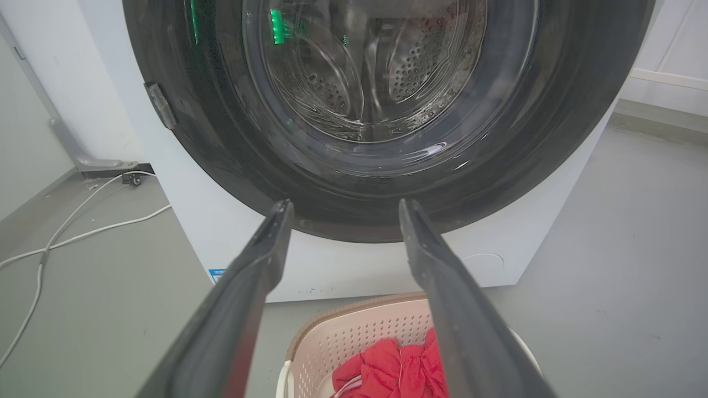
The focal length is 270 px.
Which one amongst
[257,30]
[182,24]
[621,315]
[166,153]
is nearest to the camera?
[182,24]

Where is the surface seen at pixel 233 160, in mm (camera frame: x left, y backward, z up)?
(136, -314, 37)

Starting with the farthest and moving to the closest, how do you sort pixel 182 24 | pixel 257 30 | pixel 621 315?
1. pixel 621 315
2. pixel 257 30
3. pixel 182 24

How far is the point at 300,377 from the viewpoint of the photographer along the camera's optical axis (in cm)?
35.9

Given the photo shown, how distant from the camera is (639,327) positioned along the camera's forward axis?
19.85 inches

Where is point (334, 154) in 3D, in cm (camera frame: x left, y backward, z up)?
(2.4, -37.4, 5.1)

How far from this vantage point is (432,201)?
36.3 centimetres

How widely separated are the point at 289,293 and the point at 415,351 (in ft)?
0.820

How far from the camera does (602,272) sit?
61.2 cm

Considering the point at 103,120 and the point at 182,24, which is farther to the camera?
the point at 103,120

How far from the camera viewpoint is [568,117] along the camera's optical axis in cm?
29.5

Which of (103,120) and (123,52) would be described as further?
(103,120)

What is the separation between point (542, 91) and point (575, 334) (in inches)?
19.61

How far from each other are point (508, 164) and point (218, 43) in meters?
0.351

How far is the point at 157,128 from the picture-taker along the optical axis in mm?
312

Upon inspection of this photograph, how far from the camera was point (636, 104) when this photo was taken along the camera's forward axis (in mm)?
1293

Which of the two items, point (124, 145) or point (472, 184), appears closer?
point (472, 184)

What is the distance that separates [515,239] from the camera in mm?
471

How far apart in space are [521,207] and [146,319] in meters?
0.755

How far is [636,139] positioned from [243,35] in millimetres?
1583

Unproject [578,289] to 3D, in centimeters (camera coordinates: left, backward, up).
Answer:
(-50.5, -58.1, -21.8)

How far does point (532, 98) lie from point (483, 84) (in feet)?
0.207

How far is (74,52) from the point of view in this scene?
0.742 metres
